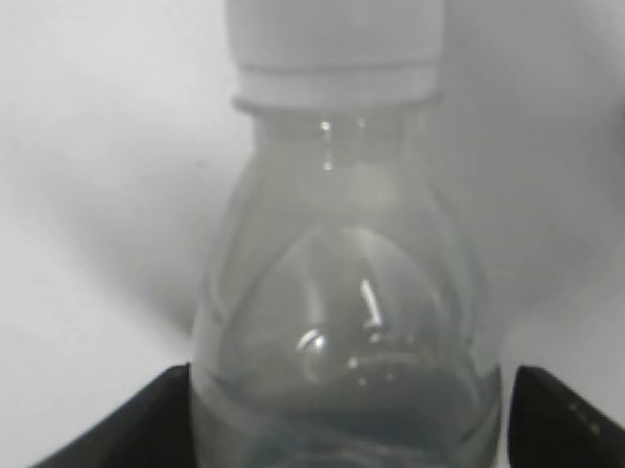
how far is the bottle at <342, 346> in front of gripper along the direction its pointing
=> 1.4 centimeters.
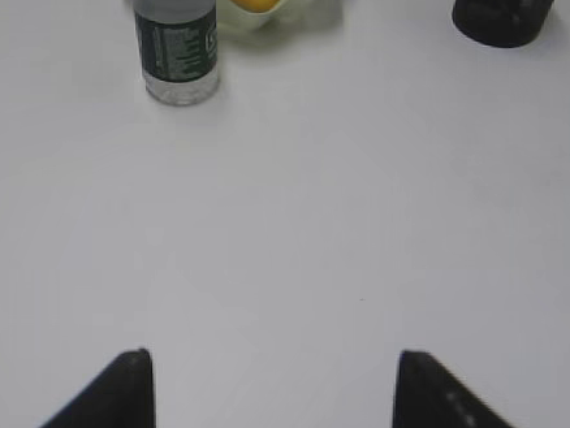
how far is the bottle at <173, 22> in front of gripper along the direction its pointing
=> 35.6 centimeters.
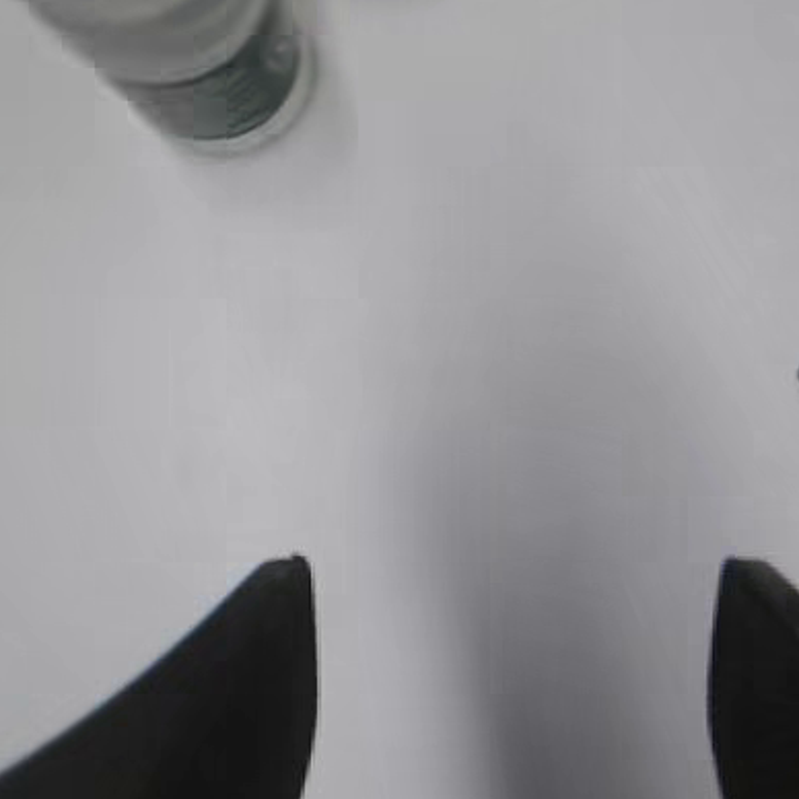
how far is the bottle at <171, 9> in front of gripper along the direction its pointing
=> 14.1 centimeters.
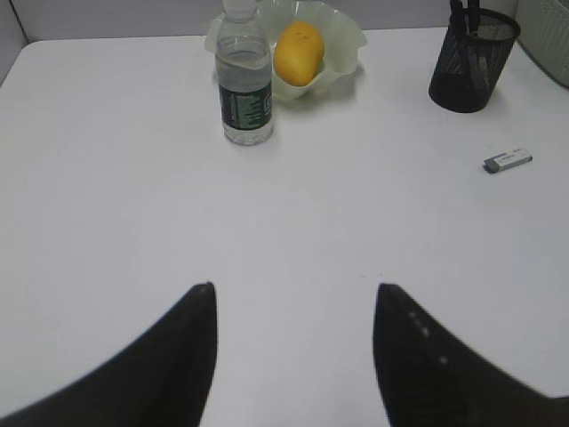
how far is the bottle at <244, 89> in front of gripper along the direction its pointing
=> 36.2 centimeters.
